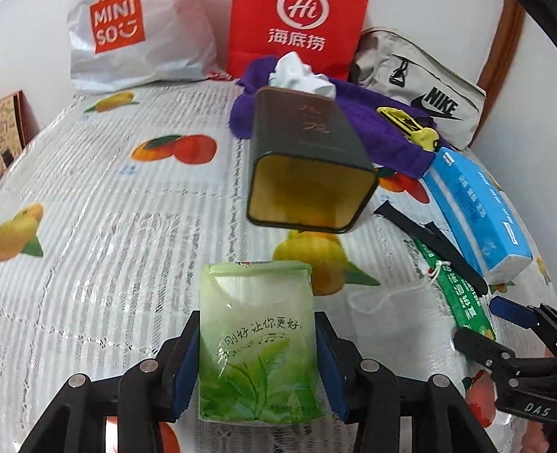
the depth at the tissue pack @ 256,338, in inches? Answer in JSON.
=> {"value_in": 3.7}
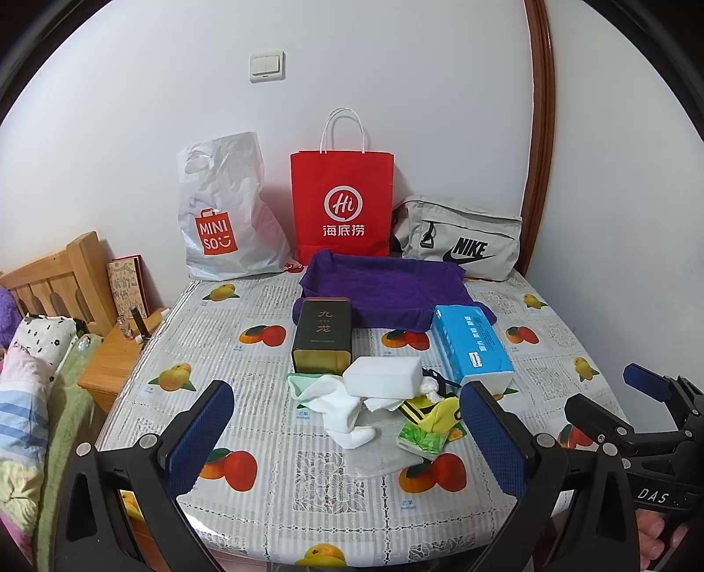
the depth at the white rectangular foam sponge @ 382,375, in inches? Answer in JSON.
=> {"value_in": 11.1}
